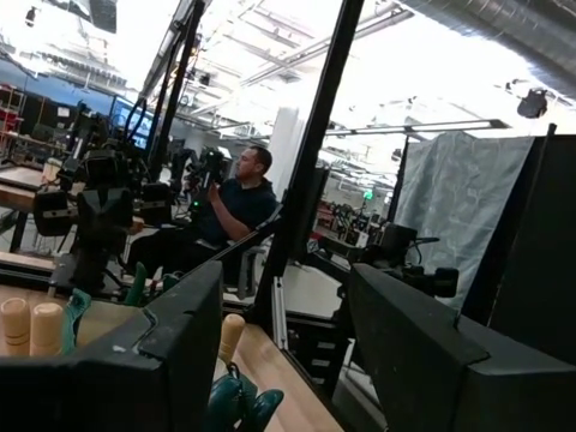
> How far is the wooden handle located at <48, 311> beyond where the jaws currently end, along the gripper axis? Roughly is fine.
0.09m
> wrist cam: the wooden handle located at <48, 311> above or below the jaws' center line, how far
Roughly is fine.
down 0.07m
> lateral delta fingertips to the wooden handle located at <48, 311>
Roughly is fine.
left 0.13m
